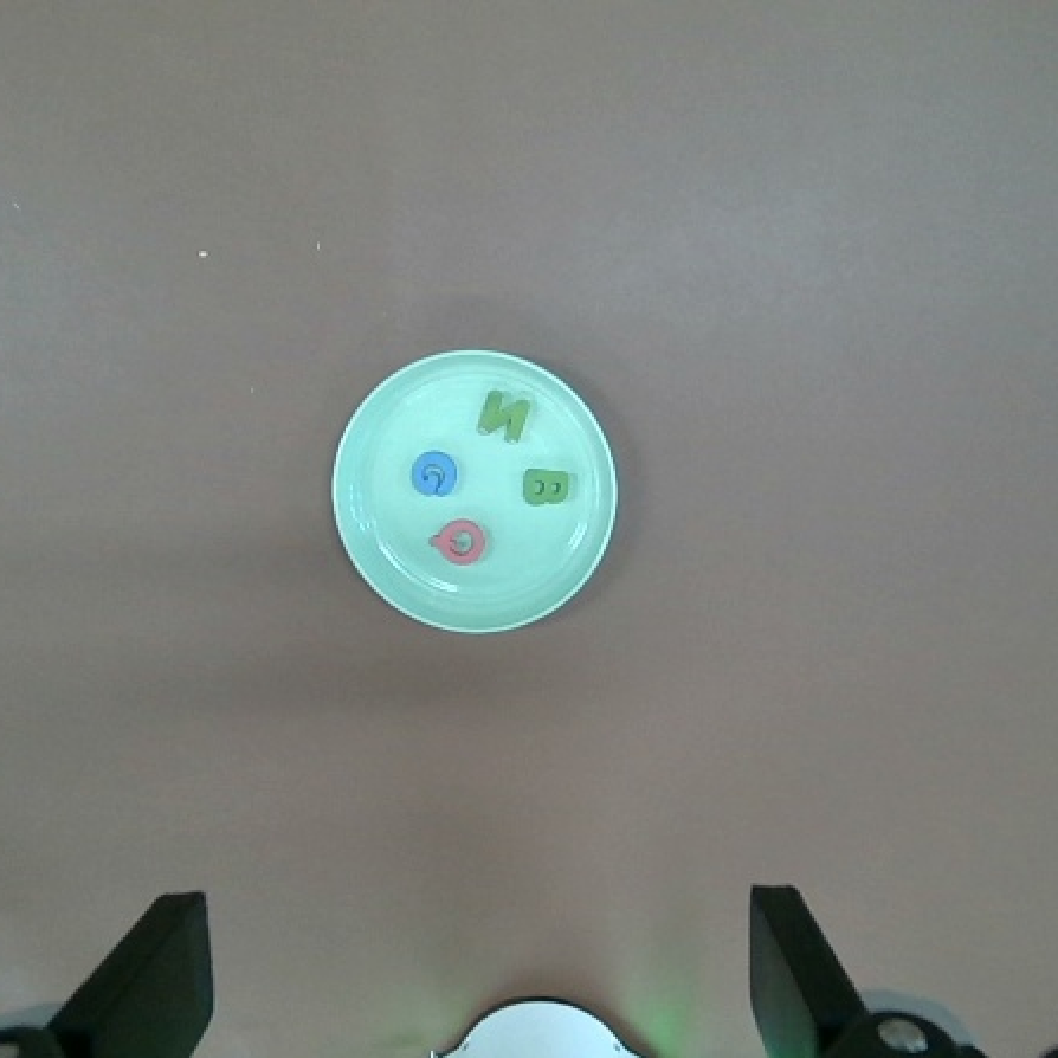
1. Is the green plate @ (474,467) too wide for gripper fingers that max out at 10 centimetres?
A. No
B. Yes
B
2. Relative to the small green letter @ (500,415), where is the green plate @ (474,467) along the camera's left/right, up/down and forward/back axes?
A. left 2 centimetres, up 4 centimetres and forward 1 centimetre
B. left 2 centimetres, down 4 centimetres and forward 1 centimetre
B
